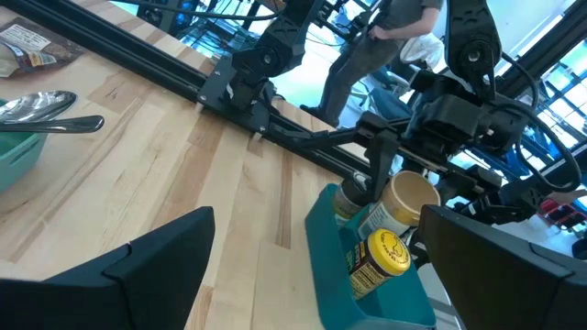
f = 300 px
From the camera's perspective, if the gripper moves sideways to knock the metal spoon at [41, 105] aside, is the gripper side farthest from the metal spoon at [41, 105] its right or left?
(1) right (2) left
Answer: (1)
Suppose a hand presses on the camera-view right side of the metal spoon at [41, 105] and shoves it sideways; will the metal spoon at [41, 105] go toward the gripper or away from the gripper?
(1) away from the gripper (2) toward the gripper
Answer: (1)
